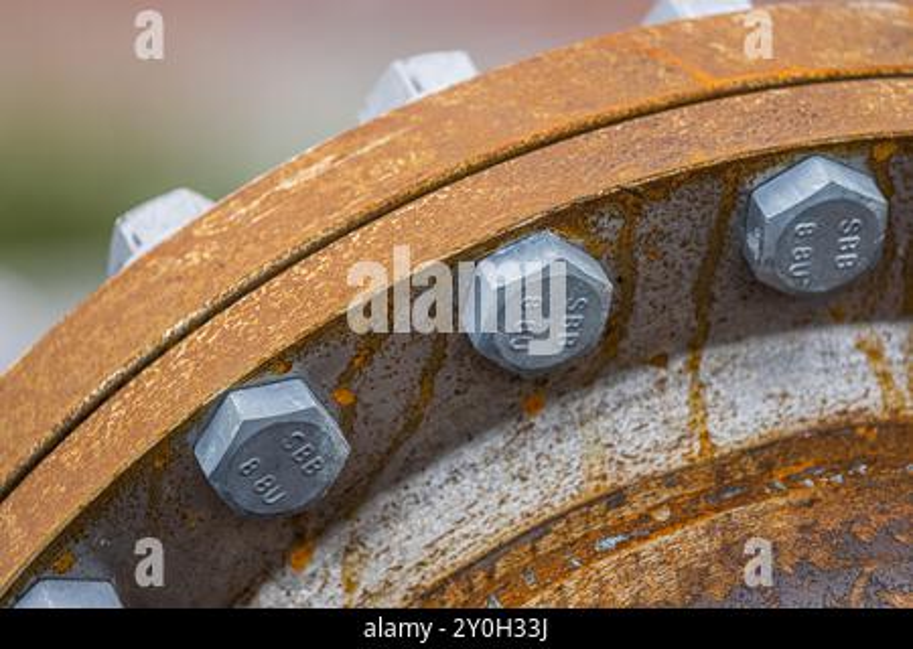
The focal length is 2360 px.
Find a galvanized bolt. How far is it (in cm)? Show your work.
Location: (272, 449)
Edges: (197, 459), (343, 439)
Size in the image = sqrt((343 - 197)^2 + (459 - 439)^2) = 147 px
Physical size ≈ 3.2 cm
Distance from the camera = focal length * physical size / size in the image = 2360 * 3.2 / 147 = 51.4 cm
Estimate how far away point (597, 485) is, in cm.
54.9
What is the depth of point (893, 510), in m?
0.537
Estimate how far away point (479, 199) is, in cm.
52.2
